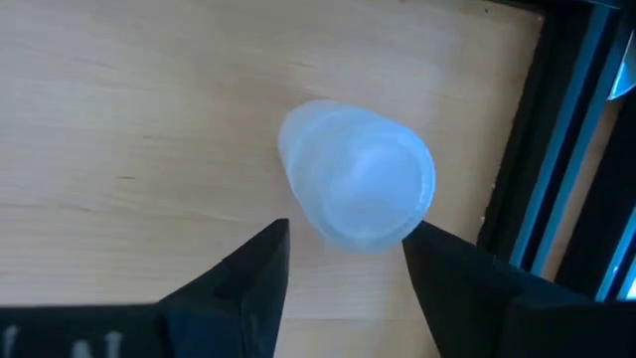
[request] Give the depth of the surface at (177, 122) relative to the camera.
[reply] 116 mm
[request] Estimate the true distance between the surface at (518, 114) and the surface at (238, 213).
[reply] 126 mm
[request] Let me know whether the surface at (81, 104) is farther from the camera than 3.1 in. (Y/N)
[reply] Y
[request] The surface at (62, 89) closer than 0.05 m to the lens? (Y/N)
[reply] N
